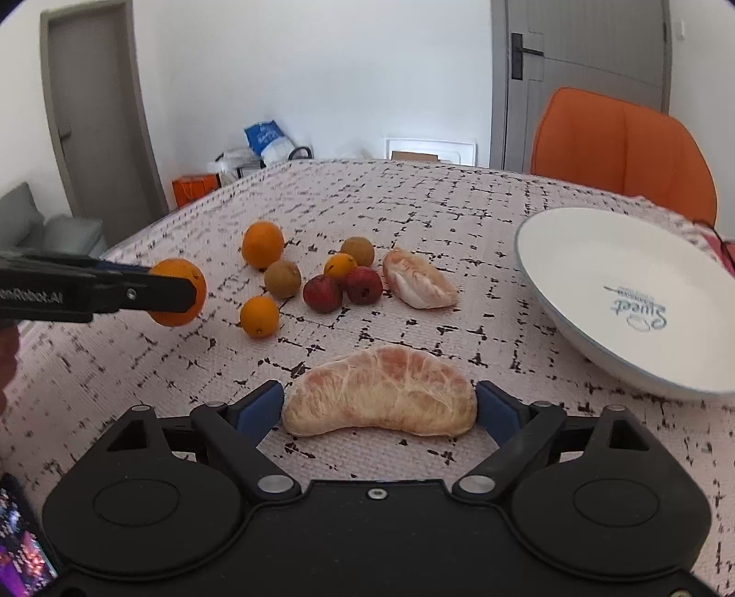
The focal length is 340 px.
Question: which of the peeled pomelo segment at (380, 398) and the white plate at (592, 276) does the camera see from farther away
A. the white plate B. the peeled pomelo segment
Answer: A

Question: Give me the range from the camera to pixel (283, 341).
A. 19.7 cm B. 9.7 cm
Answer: A

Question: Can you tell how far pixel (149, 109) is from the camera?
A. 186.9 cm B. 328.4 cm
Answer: A

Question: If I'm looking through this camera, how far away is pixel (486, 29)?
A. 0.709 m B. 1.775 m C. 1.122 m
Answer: C

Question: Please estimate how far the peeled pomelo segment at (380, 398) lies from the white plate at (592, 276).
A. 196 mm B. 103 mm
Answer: A

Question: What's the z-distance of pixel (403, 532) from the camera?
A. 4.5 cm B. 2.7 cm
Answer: A

